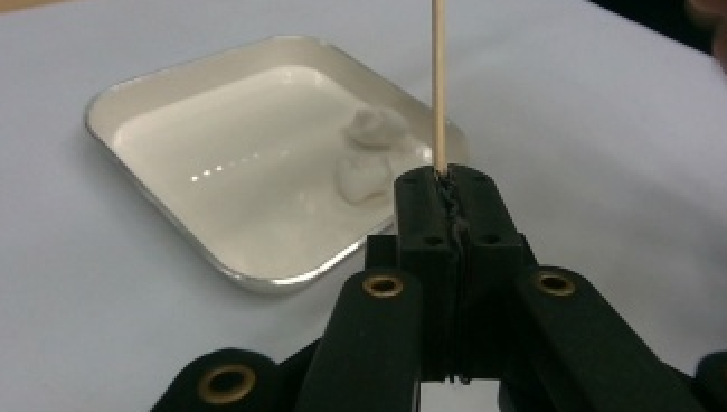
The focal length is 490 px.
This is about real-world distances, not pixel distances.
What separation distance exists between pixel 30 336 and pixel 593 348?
19.0 centimetres

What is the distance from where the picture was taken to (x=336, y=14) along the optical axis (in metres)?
0.381

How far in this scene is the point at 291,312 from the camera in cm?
19.7

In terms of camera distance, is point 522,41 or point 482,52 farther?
point 522,41

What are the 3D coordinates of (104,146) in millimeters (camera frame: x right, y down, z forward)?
(-114, -26, 221)

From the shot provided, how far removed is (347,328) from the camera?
2.53 inches

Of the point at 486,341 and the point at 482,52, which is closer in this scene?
the point at 486,341

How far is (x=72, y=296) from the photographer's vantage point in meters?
0.190

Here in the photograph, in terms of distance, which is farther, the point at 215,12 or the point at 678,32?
the point at 678,32

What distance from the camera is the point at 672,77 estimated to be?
0.400 m

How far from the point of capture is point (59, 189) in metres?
0.224

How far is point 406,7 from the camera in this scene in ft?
1.337

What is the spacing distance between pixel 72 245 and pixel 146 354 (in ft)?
0.203

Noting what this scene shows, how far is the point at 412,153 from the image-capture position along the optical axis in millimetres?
273

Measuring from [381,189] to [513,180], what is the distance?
0.263ft

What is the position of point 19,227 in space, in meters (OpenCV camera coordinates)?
(-0.141, 0.009, 0.208)

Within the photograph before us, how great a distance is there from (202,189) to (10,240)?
2.99 inches

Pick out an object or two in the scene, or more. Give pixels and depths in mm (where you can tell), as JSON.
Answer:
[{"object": "thin wooden skewer", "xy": [437, 34]}, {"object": "white square tray", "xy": [182, 72], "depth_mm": 270}]
